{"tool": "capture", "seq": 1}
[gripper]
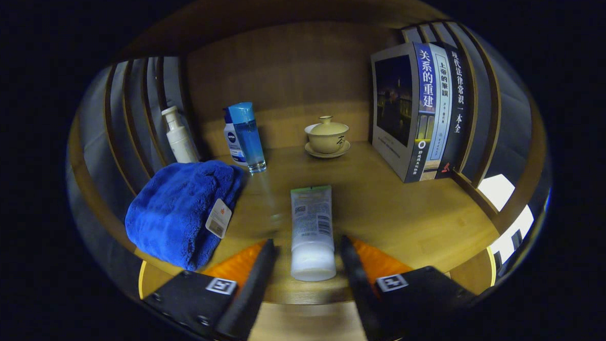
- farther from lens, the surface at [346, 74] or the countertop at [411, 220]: The surface at [346, 74].
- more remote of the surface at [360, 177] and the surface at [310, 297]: The surface at [360, 177].
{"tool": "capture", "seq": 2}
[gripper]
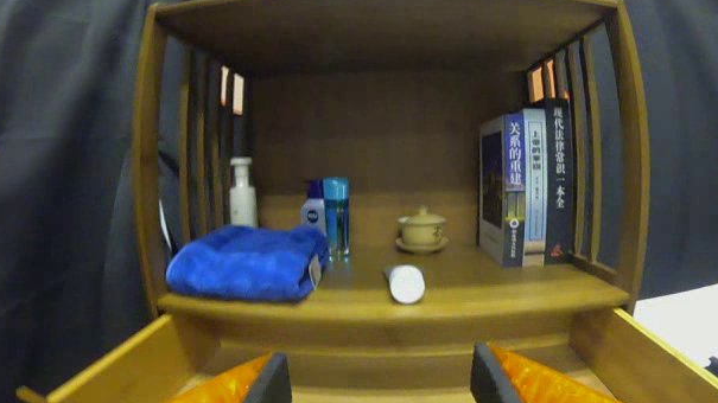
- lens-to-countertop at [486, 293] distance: 43 centimeters.
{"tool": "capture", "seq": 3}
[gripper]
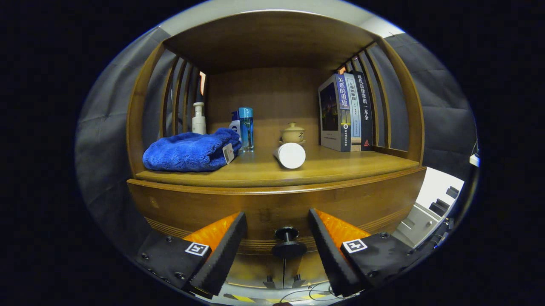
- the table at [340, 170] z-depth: 18 centimeters.
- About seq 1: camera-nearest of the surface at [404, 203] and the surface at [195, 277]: The surface at [195, 277].
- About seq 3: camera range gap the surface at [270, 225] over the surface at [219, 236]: 5 centimeters.
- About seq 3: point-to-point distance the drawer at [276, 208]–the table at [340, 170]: 11 centimeters.
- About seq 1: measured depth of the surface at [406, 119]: 20 centimeters.
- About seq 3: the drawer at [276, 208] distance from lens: 14 centimeters.
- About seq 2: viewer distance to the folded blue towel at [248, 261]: 42 centimeters.
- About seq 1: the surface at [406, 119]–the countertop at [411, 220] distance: 16 centimeters.
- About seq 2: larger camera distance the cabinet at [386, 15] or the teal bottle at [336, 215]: The teal bottle.
